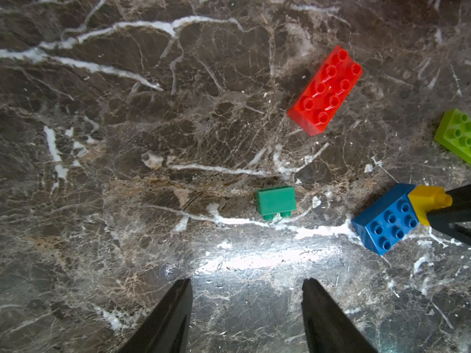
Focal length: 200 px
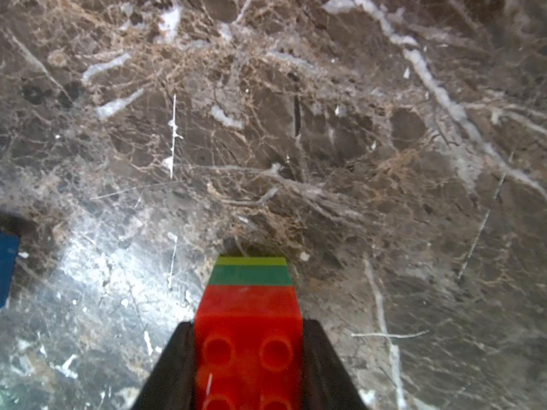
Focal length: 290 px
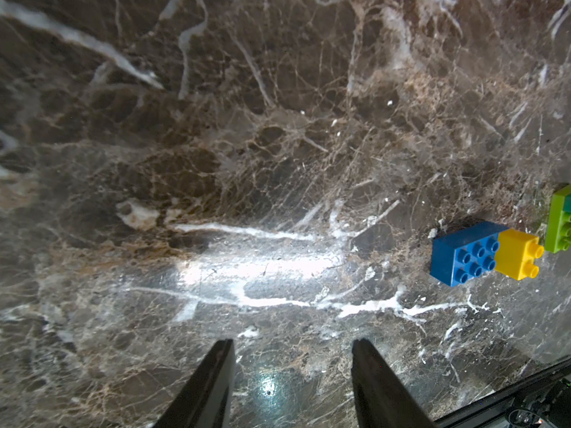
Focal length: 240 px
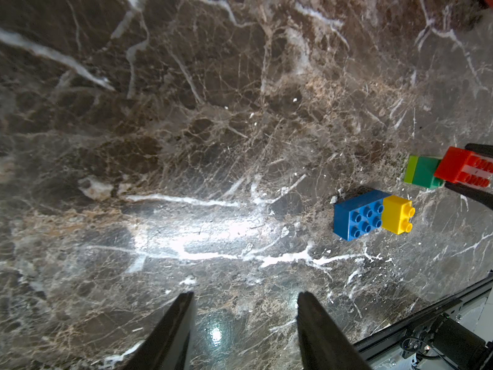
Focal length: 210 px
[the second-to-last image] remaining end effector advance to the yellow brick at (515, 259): 8.9 centimetres.
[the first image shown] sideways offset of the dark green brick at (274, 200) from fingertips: Right: 2.4 centimetres.
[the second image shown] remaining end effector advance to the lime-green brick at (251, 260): 3.5 centimetres.
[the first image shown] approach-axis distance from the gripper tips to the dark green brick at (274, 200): 7.8 centimetres.
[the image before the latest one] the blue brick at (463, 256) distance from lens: 18.0 centimetres.
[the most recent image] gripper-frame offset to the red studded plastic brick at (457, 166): Right: 21.3 centimetres / up: 1.0 centimetres / forward: 13.1 centimetres.
